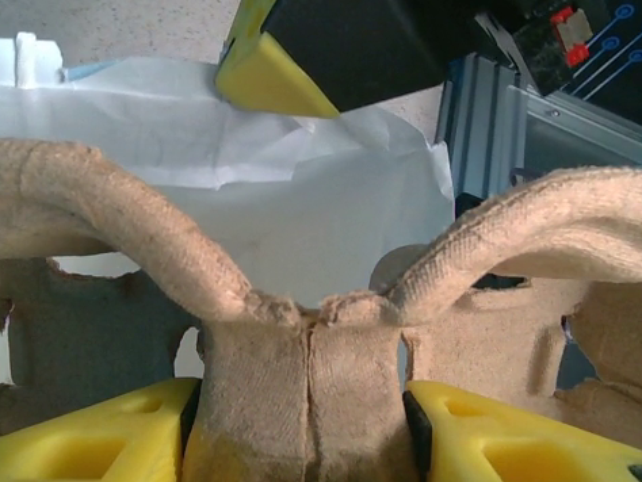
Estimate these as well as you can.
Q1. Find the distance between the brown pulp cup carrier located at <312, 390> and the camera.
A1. 7.1 cm.

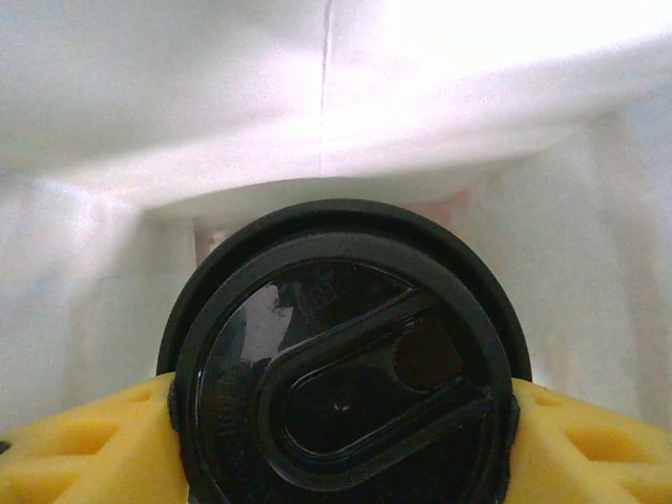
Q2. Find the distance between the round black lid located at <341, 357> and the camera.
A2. 8.3 cm.

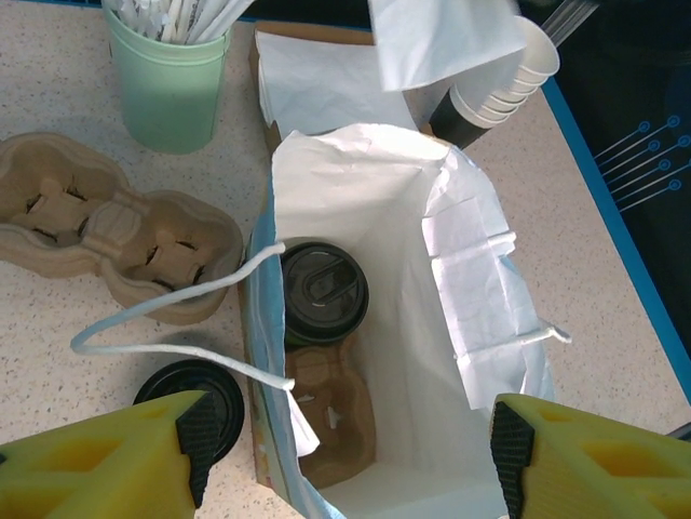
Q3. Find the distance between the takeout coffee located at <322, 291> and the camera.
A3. 35.1 cm.

